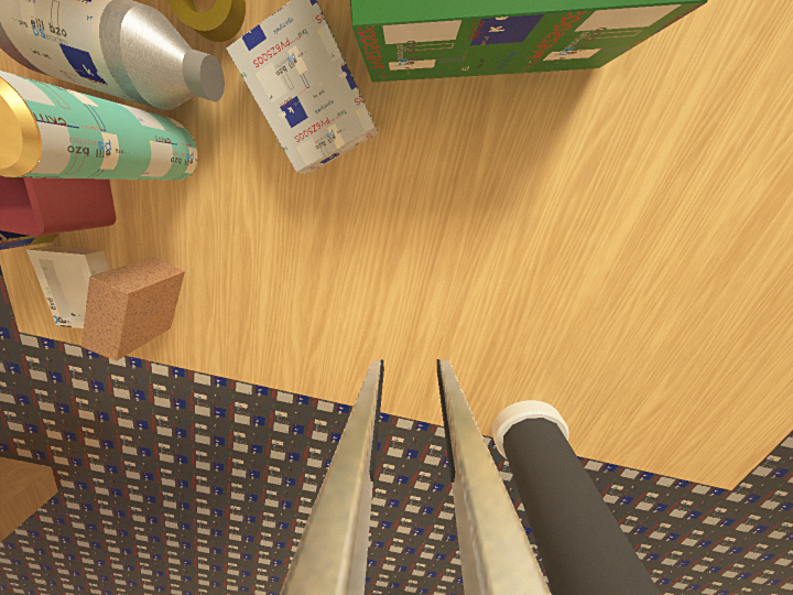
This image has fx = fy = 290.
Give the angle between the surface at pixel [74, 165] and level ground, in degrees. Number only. 90
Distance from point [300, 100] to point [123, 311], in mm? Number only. 240
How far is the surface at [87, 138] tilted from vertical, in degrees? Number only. 0
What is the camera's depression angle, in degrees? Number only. 68
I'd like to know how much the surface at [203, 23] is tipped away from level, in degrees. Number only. 1
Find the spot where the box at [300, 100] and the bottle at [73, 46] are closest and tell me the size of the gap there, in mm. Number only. 11
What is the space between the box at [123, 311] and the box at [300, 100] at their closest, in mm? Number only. 178
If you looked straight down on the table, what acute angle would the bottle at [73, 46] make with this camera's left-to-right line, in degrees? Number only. 16
